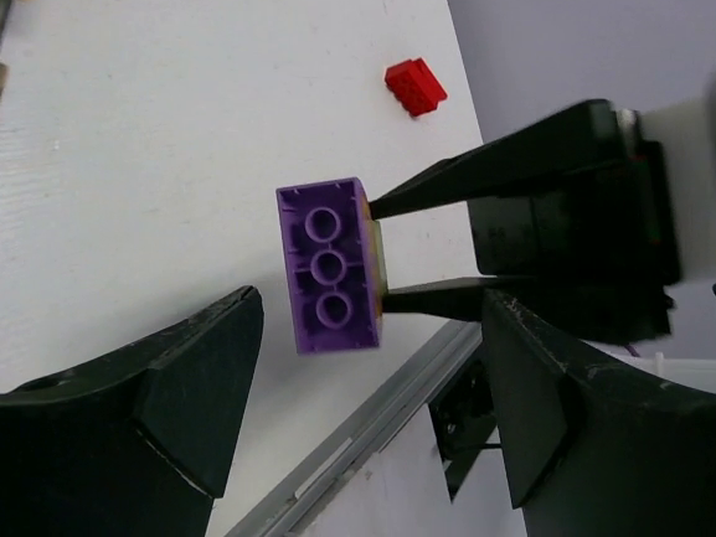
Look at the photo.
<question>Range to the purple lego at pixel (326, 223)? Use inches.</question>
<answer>7.3 in</answer>
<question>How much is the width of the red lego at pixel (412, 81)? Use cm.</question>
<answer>4.8 cm</answer>
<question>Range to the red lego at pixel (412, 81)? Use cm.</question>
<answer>52.8 cm</answer>
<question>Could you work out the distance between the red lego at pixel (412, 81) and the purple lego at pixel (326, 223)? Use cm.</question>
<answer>38.5 cm</answer>
